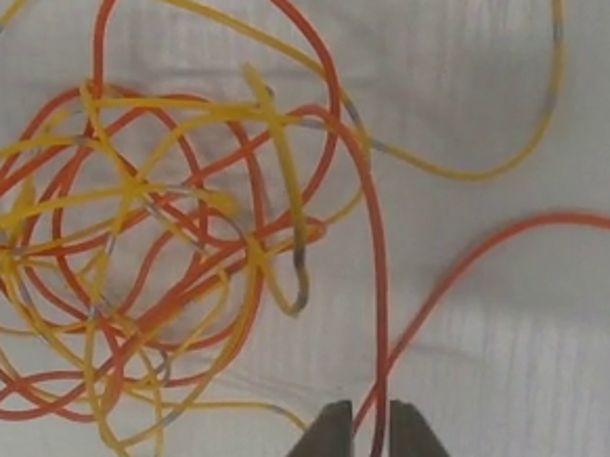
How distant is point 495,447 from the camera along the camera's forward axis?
0.191 meters

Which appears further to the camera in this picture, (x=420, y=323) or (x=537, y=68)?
(x=420, y=323)

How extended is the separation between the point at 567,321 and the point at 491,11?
0.068 metres

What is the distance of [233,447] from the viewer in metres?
0.214

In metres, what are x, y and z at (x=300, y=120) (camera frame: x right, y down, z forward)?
(-0.001, -0.023, 0.183)

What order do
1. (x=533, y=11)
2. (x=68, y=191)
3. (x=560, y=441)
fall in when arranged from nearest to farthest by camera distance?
(x=533, y=11), (x=560, y=441), (x=68, y=191)

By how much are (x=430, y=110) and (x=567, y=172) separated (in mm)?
31

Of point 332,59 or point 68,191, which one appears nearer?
point 332,59

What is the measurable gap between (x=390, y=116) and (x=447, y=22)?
0.022m

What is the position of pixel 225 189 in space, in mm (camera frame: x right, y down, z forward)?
(-18, -8, 193)

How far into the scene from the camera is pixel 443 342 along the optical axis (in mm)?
188

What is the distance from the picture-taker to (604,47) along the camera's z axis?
16.0cm

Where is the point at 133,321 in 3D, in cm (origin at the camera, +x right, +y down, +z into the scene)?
(-4.4, 2.4, 21.1)

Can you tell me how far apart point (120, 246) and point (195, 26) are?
0.186 feet

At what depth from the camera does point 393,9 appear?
0.171 metres

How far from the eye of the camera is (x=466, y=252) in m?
0.180

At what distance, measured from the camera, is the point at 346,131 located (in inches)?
7.11

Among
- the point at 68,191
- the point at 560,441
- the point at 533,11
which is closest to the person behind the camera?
the point at 533,11

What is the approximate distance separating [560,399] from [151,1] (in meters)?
0.127

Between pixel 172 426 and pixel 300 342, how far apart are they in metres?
0.047

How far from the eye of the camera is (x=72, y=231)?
0.207m

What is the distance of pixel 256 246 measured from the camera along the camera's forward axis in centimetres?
19.5
